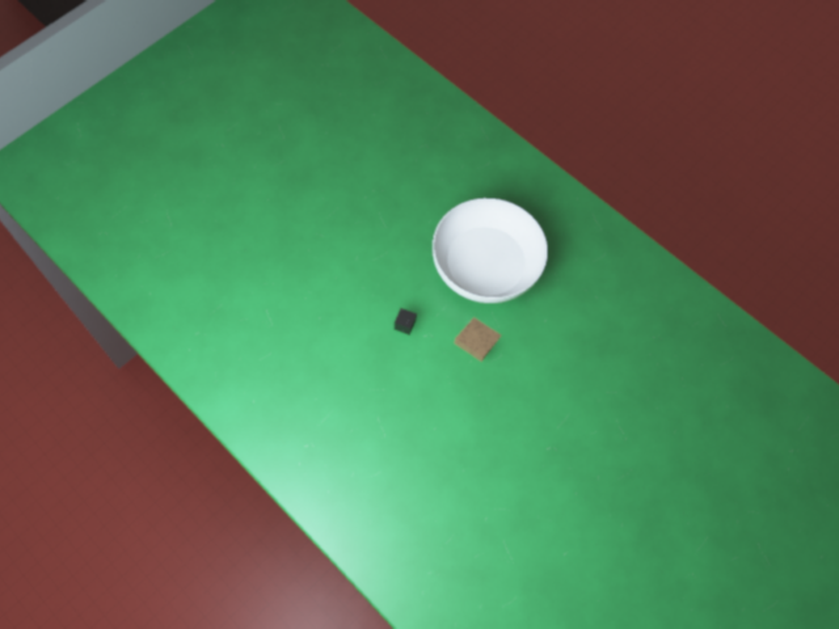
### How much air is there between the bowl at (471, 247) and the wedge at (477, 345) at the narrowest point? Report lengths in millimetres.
26 millimeters.

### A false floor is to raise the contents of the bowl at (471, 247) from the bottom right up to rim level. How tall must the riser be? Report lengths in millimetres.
40 millimeters.

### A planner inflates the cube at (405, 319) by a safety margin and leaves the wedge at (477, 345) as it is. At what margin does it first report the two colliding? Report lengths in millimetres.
62 millimeters.

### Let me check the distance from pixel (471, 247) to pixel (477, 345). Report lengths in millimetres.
158 millimeters.

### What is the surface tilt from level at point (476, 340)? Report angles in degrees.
19°.

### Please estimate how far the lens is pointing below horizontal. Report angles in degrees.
66°.

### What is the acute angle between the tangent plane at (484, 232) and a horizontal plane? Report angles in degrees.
2°.

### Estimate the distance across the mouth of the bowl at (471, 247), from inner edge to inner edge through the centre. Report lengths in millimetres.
158 millimeters.

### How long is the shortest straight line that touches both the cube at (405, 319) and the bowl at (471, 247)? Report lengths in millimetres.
60 millimeters.

